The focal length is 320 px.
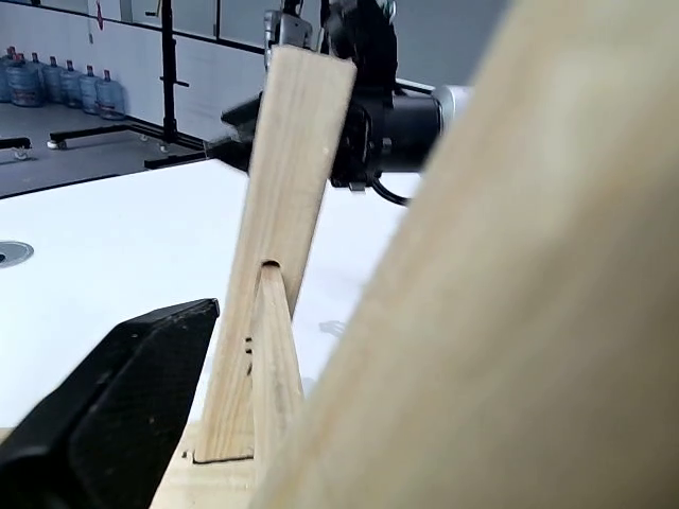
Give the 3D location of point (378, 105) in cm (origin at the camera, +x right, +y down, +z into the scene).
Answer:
(2.3, -10.2, 19.1)

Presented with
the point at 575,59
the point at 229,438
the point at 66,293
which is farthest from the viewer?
the point at 66,293

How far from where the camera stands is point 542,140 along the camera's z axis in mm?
55

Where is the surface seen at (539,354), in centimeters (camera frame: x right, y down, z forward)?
(3.2, 1.2, 5.2)

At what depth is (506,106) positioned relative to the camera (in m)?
0.06

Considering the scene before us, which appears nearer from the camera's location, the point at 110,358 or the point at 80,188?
the point at 110,358

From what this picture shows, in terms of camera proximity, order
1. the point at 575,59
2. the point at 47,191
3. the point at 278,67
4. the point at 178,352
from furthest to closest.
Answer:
the point at 47,191
the point at 278,67
the point at 178,352
the point at 575,59

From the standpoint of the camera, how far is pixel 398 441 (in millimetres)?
61

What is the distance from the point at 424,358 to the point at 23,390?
0.29 metres

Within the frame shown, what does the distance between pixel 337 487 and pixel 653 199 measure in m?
0.07

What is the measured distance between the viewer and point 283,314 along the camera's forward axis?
0.421ft

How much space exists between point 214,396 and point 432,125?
213 mm

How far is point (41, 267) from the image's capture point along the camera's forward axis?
32.5 centimetres

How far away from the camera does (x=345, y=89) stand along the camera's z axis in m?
0.15

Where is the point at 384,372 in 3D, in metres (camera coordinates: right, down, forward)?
(0.009, 0.019, 0.065)

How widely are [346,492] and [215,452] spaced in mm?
164

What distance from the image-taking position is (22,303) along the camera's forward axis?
284 millimetres

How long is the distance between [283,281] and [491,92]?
0.12 meters

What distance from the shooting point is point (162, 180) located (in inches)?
21.80

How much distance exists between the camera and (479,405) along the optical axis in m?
0.06

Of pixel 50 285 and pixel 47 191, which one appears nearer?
pixel 50 285

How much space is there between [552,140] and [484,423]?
49mm

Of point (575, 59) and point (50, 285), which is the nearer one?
point (575, 59)
